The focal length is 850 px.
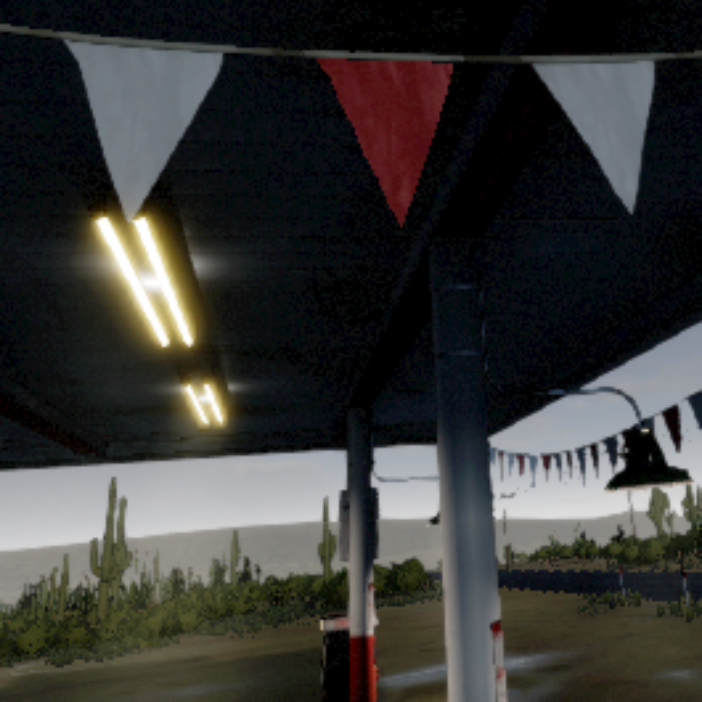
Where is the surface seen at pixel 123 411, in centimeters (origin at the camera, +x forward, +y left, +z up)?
(1169, 268, -60)

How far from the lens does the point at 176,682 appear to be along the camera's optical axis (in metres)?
24.4

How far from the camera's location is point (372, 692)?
10.4 metres

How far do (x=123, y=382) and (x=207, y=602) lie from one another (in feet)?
157

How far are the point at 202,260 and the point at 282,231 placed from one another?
29.8 inches

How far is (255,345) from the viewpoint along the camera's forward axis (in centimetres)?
835

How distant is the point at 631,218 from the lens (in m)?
5.16

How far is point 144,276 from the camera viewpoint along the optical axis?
5732 mm

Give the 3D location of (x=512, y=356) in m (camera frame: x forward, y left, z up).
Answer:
(9.43, -1.82, -0.02)

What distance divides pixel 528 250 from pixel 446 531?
82.0 inches

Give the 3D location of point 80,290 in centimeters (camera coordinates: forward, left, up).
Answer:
(640, 179, 50)

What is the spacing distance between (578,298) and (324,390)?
455 cm

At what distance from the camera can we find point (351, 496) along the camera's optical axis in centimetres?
1086

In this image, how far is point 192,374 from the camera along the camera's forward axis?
352 inches

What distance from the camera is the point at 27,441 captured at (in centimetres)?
1362

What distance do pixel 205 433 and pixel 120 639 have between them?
3541 cm

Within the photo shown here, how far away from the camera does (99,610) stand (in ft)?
221

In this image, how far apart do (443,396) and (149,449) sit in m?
10.4

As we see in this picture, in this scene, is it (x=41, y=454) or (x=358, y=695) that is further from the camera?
(x=41, y=454)
